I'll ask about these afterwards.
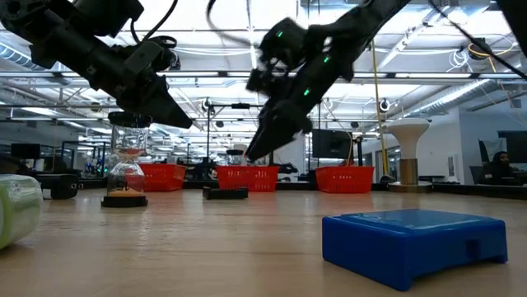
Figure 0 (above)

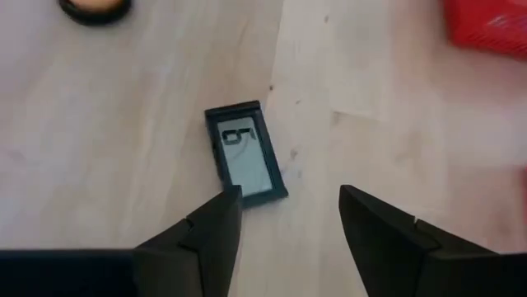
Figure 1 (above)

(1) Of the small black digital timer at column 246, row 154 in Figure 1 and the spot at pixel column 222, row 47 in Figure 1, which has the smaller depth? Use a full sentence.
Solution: The nearer to the camera, of the small black digital timer at column 246, row 154 in Figure 1 and the spot at pixel column 222, row 47 in Figure 1, is the small black digital timer at column 246, row 154 in Figure 1.
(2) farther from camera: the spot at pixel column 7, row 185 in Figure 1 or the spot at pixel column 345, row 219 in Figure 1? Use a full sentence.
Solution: Of the spot at pixel column 7, row 185 in Figure 1 and the spot at pixel column 345, row 219 in Figure 1, the more distant from the viewpoint is the spot at pixel column 7, row 185 in Figure 1.
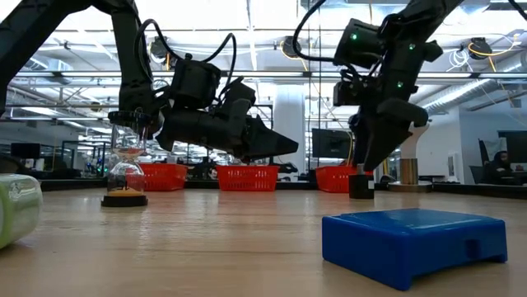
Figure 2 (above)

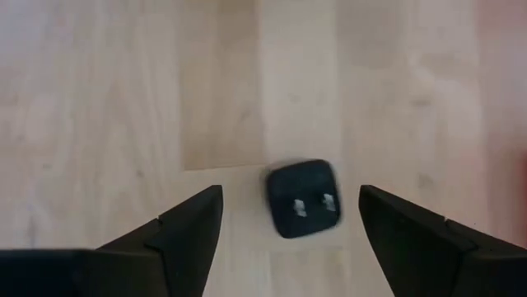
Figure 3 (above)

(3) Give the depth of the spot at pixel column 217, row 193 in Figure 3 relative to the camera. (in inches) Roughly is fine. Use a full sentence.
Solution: The spot at pixel column 217, row 193 in Figure 3 sits 4 inches from the camera.
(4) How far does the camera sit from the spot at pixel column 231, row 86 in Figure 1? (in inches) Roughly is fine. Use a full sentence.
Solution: The estimated depth of the spot at pixel column 231, row 86 in Figure 1 from the camera is 7 inches.
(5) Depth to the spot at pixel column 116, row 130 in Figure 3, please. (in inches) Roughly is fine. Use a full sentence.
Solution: The depth of the spot at pixel column 116, row 130 in Figure 3 is 6 inches.
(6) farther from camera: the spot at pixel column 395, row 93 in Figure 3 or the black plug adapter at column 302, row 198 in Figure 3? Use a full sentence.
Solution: Of the spot at pixel column 395, row 93 in Figure 3 and the black plug adapter at column 302, row 198 in Figure 3, the more distant from the viewpoint is the spot at pixel column 395, row 93 in Figure 3.
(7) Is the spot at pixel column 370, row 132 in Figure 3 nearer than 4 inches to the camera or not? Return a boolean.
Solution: False
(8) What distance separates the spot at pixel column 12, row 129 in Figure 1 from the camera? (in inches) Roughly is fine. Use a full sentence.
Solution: The camera sees the spot at pixel column 12, row 129 in Figure 1 at a depth of 6 inches.
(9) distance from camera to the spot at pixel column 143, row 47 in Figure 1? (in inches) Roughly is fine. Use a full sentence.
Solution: From where the picture was taken, the spot at pixel column 143, row 47 in Figure 1 is about 7 inches away.
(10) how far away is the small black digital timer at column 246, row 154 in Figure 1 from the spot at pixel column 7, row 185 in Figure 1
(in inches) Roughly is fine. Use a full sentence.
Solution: Between the spot at pixel column 7, row 185 in Figure 1 and the small black digital timer at column 246, row 154 in Figure 1, the distance is 5 inches.
